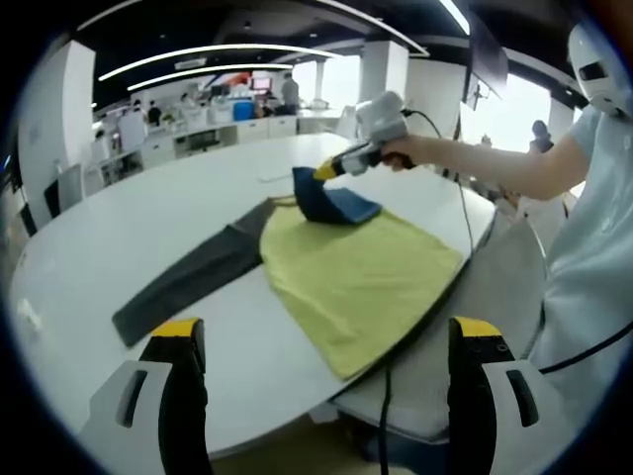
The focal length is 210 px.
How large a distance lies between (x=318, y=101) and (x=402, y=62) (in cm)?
240.0

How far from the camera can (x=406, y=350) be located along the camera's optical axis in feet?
0.780

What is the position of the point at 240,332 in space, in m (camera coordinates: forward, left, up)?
(0.247, 0.114, -0.136)

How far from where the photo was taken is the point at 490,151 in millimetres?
238

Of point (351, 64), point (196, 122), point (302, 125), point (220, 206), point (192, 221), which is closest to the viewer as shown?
point (192, 221)

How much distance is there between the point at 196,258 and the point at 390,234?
41.0cm

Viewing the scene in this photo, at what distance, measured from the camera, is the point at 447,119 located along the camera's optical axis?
3.788m

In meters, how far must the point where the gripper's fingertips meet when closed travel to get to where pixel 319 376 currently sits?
0.149

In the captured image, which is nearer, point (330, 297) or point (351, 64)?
point (330, 297)

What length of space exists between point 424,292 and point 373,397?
19.9cm

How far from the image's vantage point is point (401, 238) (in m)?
0.441

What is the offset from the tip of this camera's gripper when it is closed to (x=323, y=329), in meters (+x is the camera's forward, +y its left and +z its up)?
(0.137, -0.002, -0.080)

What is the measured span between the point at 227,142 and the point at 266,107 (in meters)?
0.725

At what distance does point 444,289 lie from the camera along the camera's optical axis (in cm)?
32.5

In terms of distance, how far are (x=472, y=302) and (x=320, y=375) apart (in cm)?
29.4

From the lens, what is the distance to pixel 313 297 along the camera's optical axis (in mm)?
304

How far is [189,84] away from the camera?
523.4 cm

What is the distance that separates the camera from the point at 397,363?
0.731 feet

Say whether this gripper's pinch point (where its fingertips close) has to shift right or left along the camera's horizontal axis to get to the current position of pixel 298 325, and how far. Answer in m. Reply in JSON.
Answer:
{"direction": "left", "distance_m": 0.034}

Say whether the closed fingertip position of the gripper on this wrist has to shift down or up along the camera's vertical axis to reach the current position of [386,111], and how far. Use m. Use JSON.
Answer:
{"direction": "up", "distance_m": 0.231}

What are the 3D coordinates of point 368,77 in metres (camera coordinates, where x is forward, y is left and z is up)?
(3.718, -0.987, 3.483)

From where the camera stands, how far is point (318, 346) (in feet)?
0.793

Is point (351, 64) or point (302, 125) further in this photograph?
point (351, 64)

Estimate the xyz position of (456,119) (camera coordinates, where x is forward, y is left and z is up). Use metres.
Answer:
(3.616, -3.044, 2.609)

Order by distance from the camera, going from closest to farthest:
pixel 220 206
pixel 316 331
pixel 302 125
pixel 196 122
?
pixel 316 331 → pixel 220 206 → pixel 196 122 → pixel 302 125

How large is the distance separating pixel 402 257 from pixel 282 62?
9.071m
